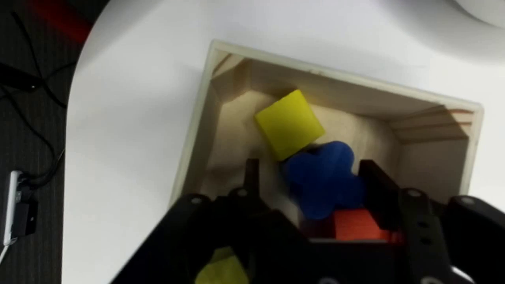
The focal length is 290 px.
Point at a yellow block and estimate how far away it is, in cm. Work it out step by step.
Pixel: (289, 124)
Edges: (265, 140), (312, 110)
Size in the image = √((312 − 265)² + (140 − 110)²) = 56 px
Physical size ≈ 3.1 cm
Distance = focal length × physical size / size in the image = 290 × 3.1 / 56 = 16.1 cm
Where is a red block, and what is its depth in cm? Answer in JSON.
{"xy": [358, 224], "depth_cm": 15.3}
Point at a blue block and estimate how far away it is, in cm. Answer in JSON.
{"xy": [322, 177], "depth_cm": 15.3}
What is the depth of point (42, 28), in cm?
98.1
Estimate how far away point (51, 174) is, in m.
0.94
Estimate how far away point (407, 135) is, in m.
0.18
